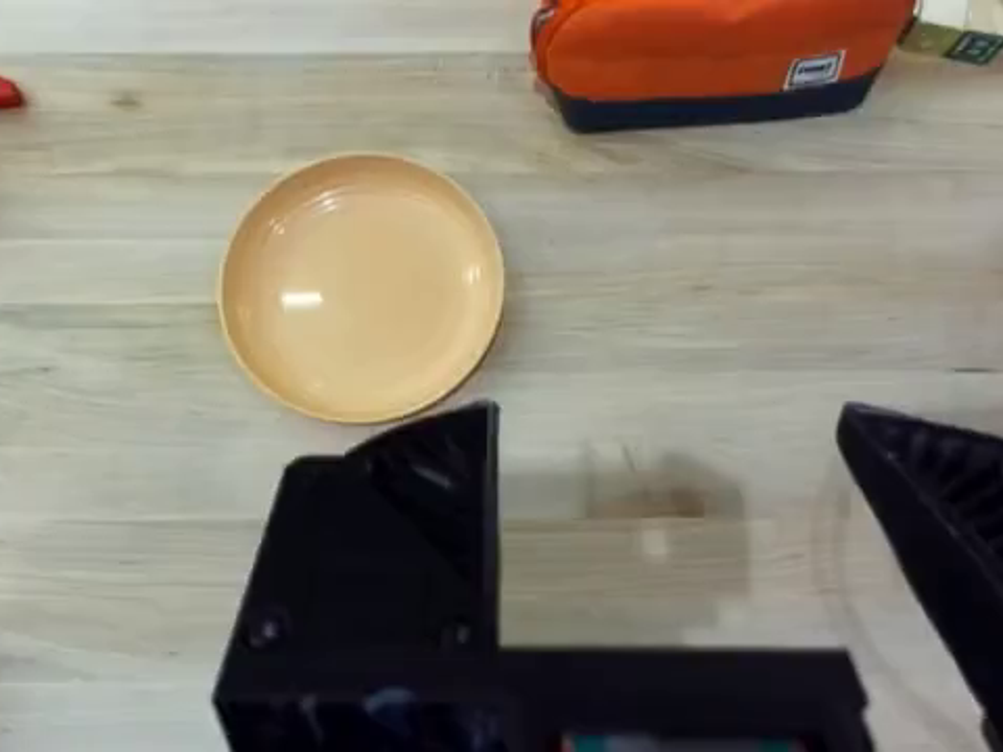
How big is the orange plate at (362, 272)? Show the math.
Actual size ≈ 17.3 cm
Edges: (235, 238), (489, 340)
Size in the image = √((489 - 235)² + (340 - 238)²) = 274 px
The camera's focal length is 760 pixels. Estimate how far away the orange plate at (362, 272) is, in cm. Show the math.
Depth = focal length · actual size / size in the image = 760 · 17.3 / 274 = 48.0 cm
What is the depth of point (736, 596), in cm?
44.9
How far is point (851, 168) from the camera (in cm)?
51.2
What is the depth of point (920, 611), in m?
0.447
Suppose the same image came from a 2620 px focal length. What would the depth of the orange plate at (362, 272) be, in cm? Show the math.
Depth = focal length · actual size / size in the image = 2620 · 17.3 / 274 = 165.4 cm
